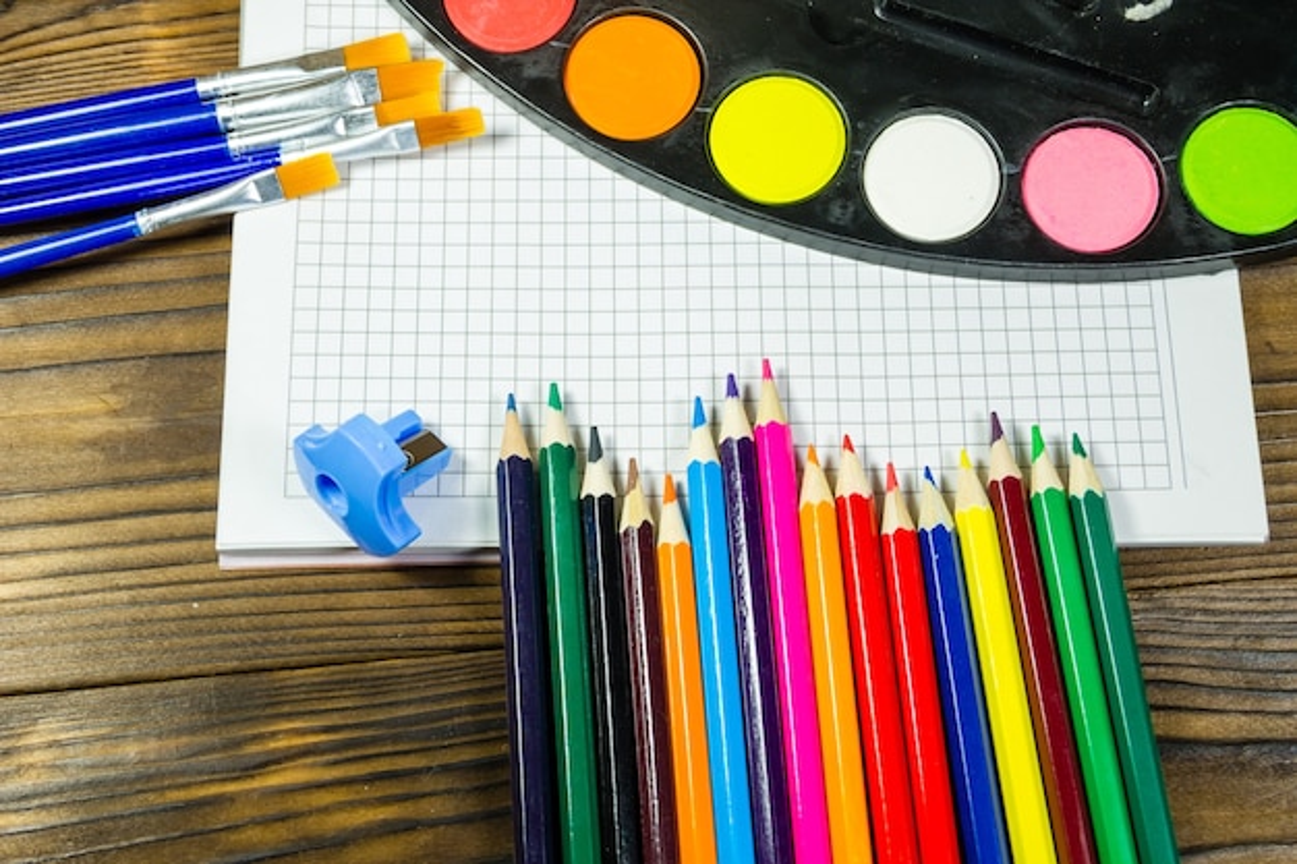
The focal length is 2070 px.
> What's the camera's distance to the blue pencil sharpener?
Approx. 14.0 inches.
> Depth reading at the spot at pixel (347, 674)?
Approx. 14.6 inches.
> Depth estimate for the spot at pixel (1196, 392), please.
Approx. 15.2 inches.
> please estimate depth for the spot at pixel (17, 162)
Approx. 14.9 inches.
> Estimate the distance between the camera and the spot at pixel (1032, 129).
Approx. 15.3 inches.
> How much distance lies between the spot at pixel (17, 162) and the blue pencil sharpener at (369, 475), point to point?
Approx. 3.6 inches.
> Please compute the straight-line distance between the spot at pixel (1032, 129) and the spot at pixel (347, 674).
Approx. 6.4 inches.
